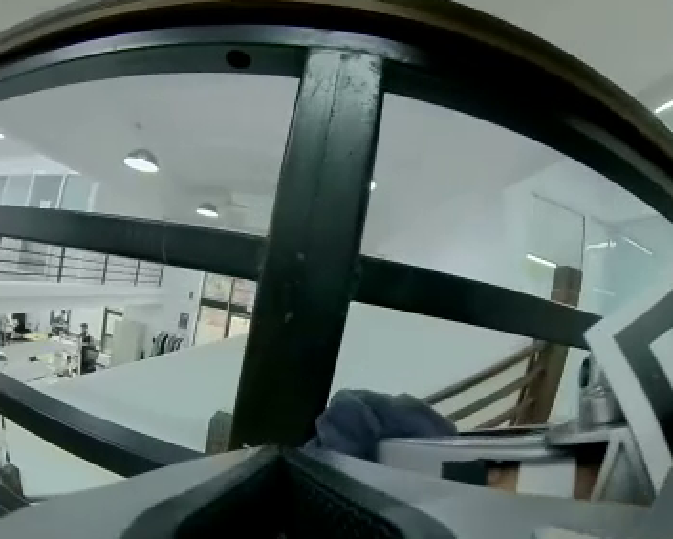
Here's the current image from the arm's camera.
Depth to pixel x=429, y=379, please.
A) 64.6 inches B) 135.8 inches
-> A
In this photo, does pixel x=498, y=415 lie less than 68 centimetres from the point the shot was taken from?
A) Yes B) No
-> B
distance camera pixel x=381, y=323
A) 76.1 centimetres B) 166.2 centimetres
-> B
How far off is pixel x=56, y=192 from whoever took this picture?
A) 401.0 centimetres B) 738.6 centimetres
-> A
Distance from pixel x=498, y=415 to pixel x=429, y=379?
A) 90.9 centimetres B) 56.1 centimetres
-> B
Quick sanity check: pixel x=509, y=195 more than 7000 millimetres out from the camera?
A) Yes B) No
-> B
